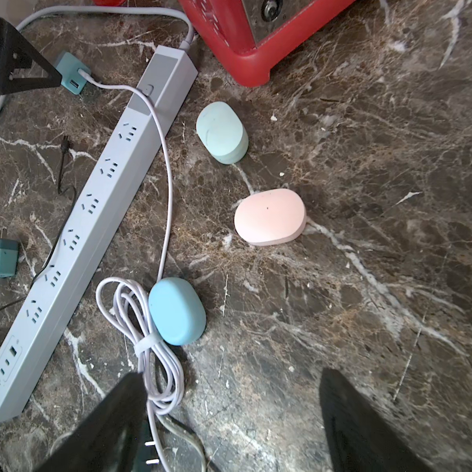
<question>Does the width of the pink earbud case at column 270, row 219 exceed 6 cm? Write 1 for yes and 0 for no.</question>
<answer>0</answer>
<question>Given the grey power strip and the blue earbud case at column 178, row 311, return the one farther from the camera.</question>
<answer>The grey power strip.</answer>
<question>At what distance from the camera does the red toaster appear, in cm?</question>
<answer>Approximately 24.1 cm.</answer>
<question>How long would the pink earbud case at column 270, row 219 be if I held it up to a ruler, in cm?</question>
<answer>Approximately 5.9 cm.</answer>
<question>Determine whether the mint earbud case at column 221, row 132 or the pink earbud case at column 270, row 219 is closer to the camera.</question>
<answer>The pink earbud case.</answer>
<question>how wide would u say the mint earbud case at column 221, row 132 is
(in cm)</question>
<answer>Approximately 4.1 cm.</answer>
